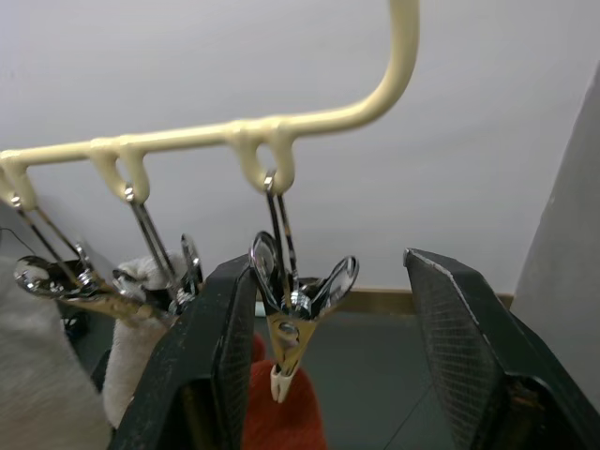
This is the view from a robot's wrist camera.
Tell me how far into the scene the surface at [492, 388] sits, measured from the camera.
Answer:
2.4 inches
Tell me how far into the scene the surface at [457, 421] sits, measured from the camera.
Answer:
2.9 inches
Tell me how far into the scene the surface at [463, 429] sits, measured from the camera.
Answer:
2.8 inches
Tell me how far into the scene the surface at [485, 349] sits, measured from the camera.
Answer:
2.5 inches
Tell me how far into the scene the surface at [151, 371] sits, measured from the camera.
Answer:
2.5 inches
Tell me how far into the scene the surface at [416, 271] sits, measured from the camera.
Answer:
3.9 inches
